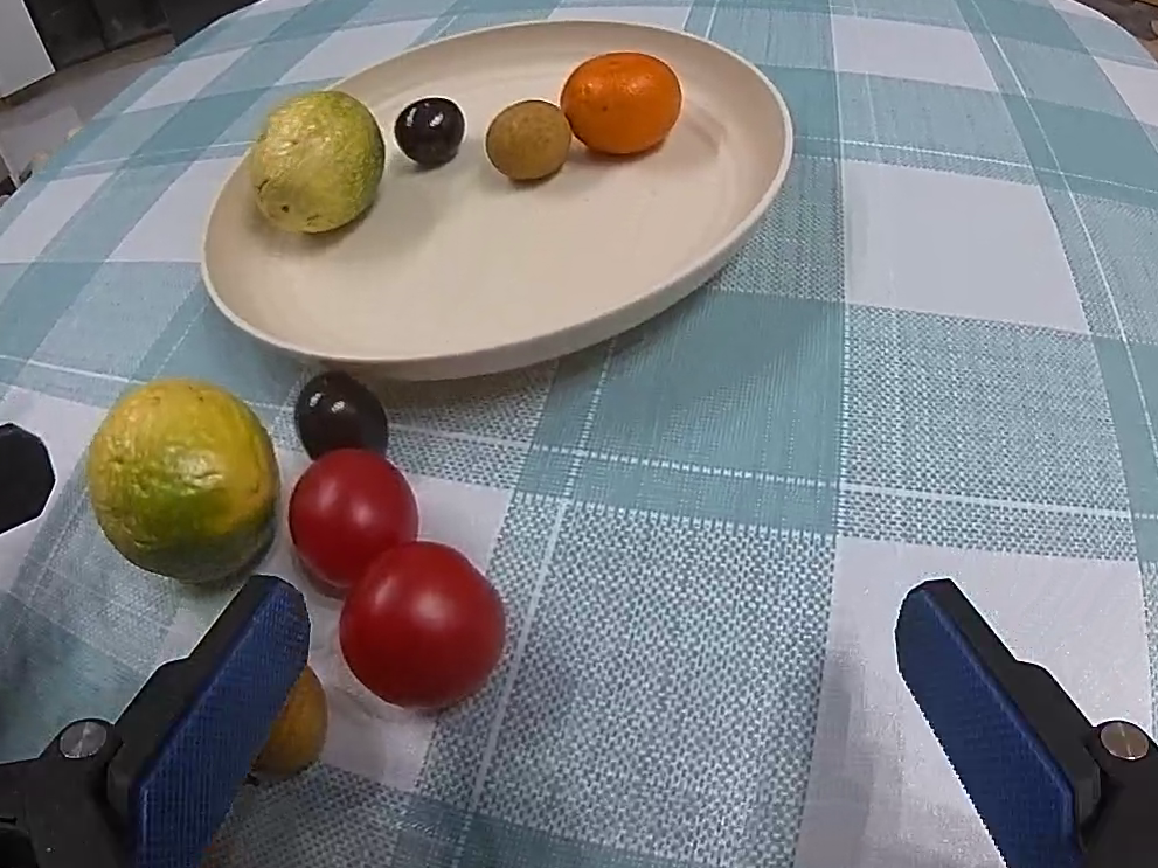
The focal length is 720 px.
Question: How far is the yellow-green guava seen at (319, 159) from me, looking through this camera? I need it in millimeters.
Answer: 205 mm

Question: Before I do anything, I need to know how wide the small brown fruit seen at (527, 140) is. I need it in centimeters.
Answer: 2.8 cm

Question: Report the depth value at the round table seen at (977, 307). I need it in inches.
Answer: 7.2 in

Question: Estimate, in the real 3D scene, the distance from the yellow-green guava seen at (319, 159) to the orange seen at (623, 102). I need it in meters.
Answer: 0.099 m

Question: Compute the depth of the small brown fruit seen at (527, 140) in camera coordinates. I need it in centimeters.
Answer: 22.1 cm

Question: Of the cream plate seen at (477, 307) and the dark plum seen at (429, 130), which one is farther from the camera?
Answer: the dark plum

